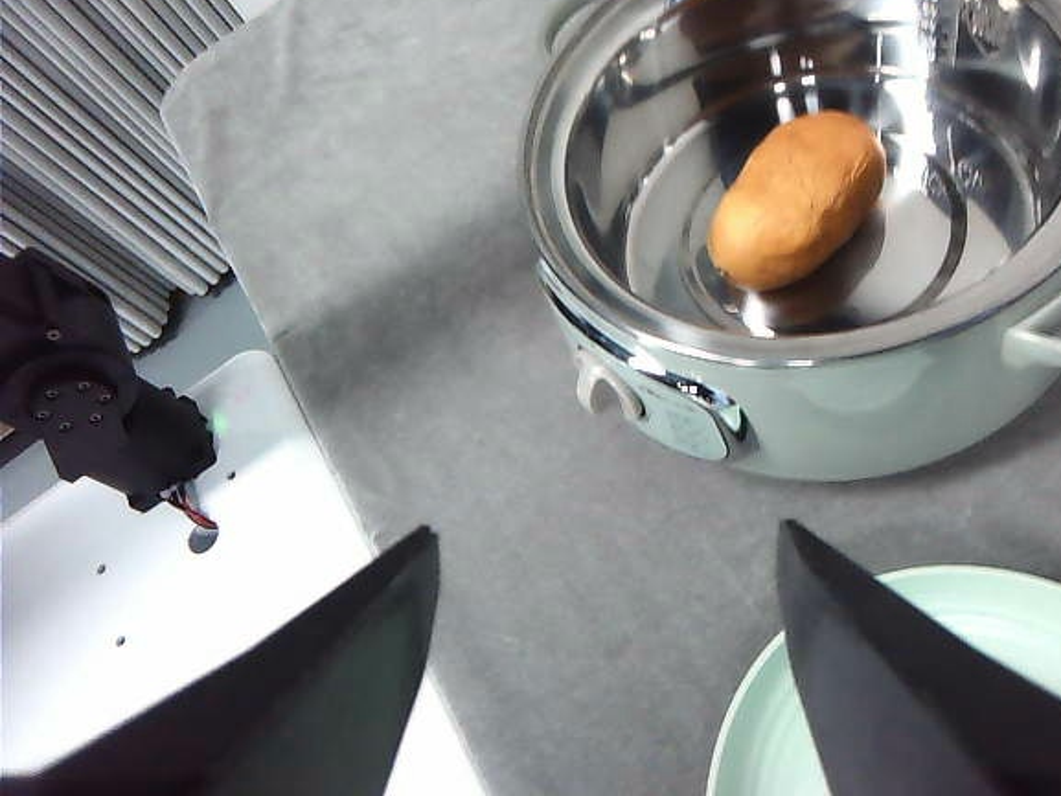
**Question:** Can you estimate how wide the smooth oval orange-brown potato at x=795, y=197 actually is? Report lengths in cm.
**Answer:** 5.6 cm

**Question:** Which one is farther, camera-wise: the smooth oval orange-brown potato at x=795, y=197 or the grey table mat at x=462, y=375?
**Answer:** the grey table mat

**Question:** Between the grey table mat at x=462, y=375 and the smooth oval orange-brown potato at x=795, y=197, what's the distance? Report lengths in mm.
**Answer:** 224 mm

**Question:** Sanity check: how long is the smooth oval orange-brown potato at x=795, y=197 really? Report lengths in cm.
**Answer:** 8.9 cm

